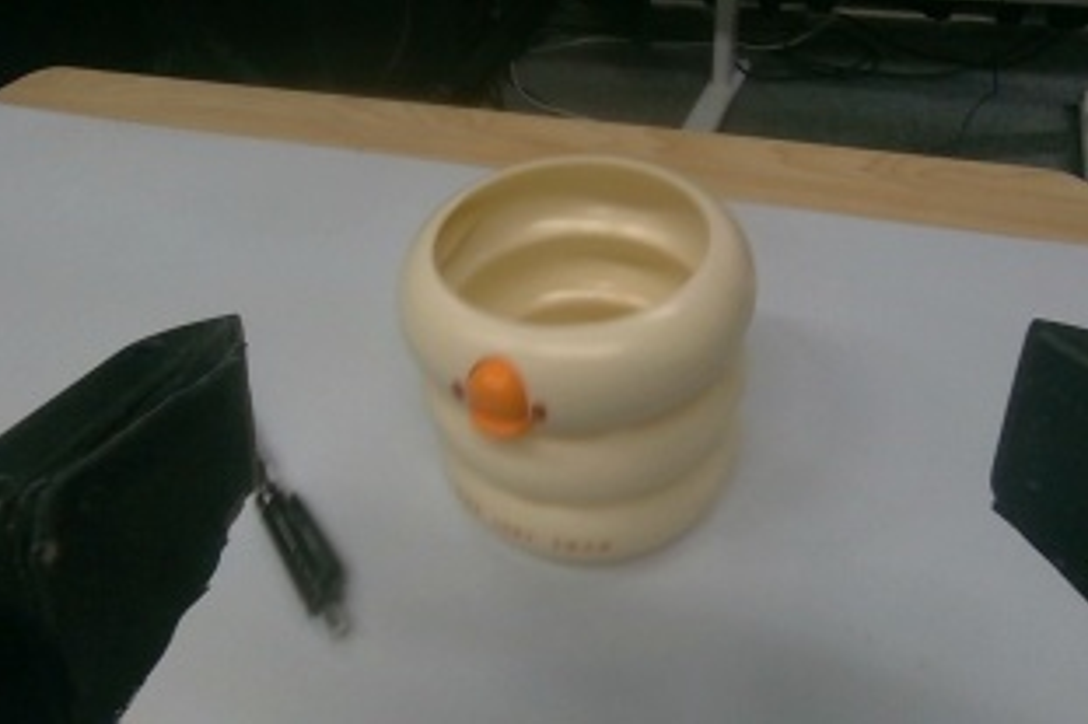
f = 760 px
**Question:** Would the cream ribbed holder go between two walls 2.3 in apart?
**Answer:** no

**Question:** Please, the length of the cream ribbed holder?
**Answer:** 4.9 in

